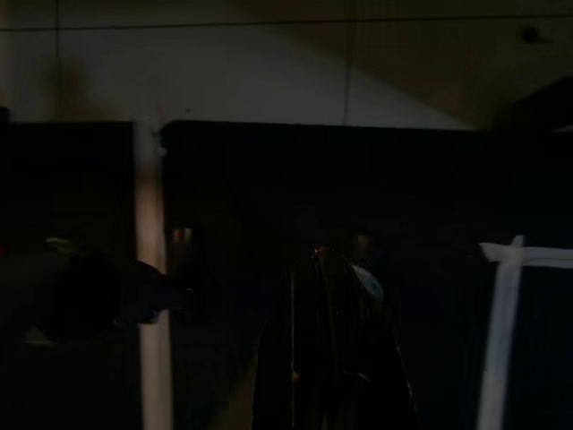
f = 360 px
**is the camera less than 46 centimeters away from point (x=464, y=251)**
Nope.

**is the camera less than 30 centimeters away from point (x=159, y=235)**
Nope.

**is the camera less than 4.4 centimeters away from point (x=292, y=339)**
Nope.

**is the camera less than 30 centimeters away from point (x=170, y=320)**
Nope.

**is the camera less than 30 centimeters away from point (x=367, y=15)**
Nope.

